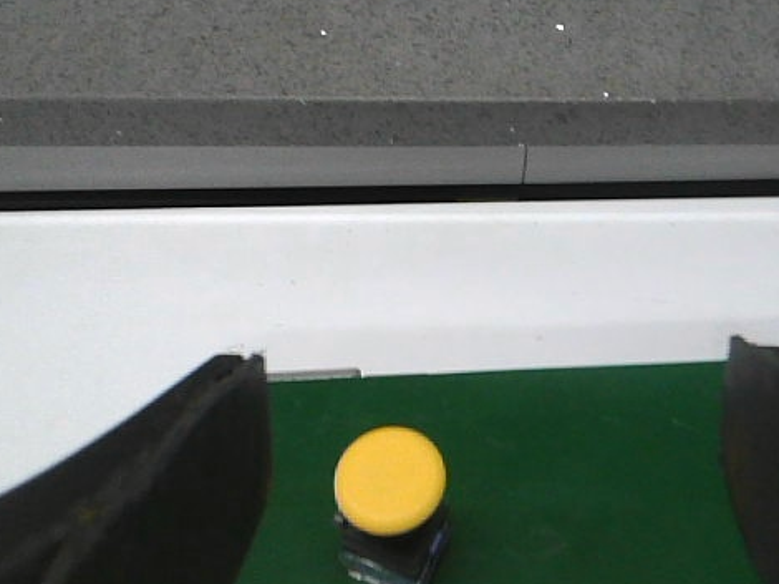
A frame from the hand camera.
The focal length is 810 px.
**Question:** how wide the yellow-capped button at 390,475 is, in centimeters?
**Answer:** 3.7cm

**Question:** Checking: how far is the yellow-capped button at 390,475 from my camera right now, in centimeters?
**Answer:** 28.0cm

